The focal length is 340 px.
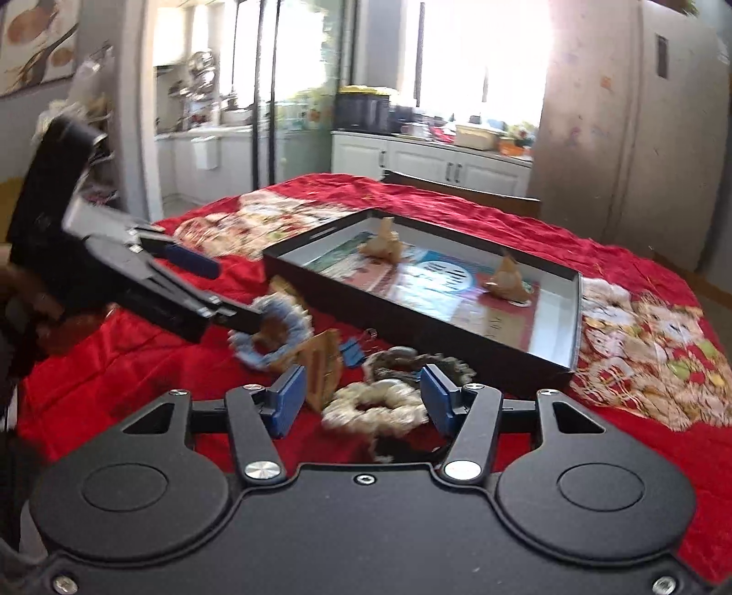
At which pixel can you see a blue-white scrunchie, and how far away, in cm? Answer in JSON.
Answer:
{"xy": [275, 334], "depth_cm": 26.7}

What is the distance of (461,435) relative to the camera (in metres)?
0.07

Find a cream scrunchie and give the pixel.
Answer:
(371, 405)

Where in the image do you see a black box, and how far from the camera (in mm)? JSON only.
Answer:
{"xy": [412, 323], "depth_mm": 274}

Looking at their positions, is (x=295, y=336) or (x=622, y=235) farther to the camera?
(x=622, y=235)

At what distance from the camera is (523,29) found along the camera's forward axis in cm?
156.6

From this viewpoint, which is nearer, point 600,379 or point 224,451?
point 224,451

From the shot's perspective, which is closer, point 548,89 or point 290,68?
point 548,89

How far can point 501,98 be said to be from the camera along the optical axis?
1883 mm

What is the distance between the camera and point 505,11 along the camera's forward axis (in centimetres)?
156.4

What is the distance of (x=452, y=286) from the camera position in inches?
14.98

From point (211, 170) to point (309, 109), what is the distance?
1.25 metres

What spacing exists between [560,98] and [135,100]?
181.8 centimetres

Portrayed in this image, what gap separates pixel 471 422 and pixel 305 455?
15.0 centimetres

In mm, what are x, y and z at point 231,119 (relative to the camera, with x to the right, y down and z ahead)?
(-1435, -1830, 3189)

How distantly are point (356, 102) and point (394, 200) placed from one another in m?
1.73

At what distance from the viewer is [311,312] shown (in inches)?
13.03

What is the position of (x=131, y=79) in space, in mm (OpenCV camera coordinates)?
(-1005, -903, 1012)

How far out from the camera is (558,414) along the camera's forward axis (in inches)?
3.00

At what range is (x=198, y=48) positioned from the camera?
2.91m
